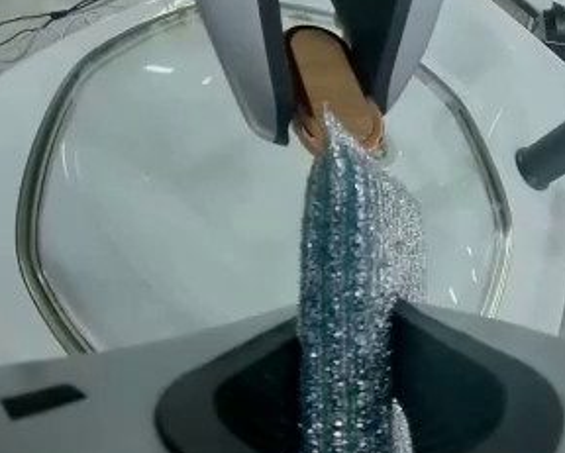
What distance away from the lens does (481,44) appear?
0.916ft

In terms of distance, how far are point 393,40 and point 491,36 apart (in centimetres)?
37.7

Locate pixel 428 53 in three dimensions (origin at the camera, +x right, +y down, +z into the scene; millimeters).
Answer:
(151, -183, 250)

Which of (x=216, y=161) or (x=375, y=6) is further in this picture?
(x=216, y=161)

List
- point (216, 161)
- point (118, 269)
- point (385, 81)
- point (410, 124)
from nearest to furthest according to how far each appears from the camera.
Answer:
point (385, 81) < point (118, 269) < point (216, 161) < point (410, 124)

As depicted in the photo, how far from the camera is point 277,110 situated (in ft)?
0.36

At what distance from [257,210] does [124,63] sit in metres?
0.15

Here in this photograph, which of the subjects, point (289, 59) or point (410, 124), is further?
point (410, 124)

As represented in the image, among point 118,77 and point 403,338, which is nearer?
point 403,338

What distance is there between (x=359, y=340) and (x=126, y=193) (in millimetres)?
148

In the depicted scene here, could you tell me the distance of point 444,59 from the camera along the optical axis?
0.25 metres

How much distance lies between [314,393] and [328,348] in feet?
0.04

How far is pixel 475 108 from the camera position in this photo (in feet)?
0.76

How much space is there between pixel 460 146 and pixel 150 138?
0.23 metres

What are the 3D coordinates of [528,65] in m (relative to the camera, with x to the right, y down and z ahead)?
(0.351, -0.224, 0.284)

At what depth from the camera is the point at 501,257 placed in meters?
0.18

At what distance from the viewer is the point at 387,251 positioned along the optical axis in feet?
0.34

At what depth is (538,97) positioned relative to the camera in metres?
0.26

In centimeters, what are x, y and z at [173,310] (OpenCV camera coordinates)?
(-5.6, 4.4, 15.7)

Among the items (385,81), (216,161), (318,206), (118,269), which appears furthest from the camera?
(216,161)

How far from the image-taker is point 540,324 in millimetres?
164

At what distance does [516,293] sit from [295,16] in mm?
295

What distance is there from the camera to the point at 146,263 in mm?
162
